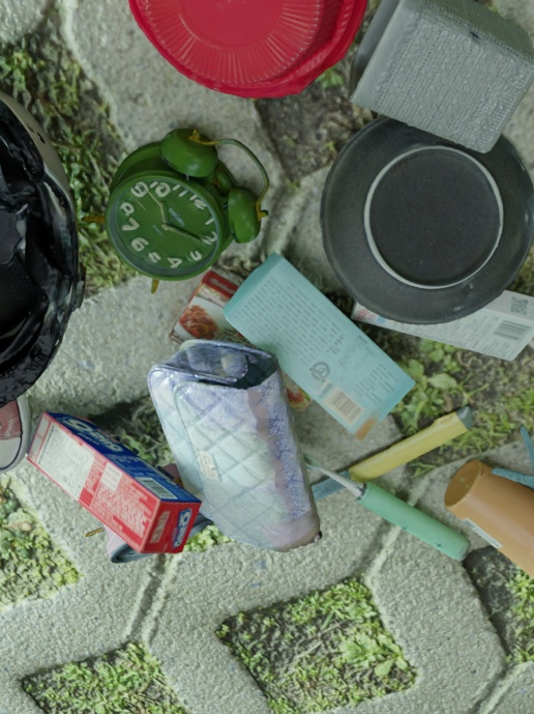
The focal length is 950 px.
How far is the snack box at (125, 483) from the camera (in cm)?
91.9
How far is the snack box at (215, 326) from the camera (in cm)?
90.3
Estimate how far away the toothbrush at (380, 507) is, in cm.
99.2
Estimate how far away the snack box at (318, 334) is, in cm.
85.6
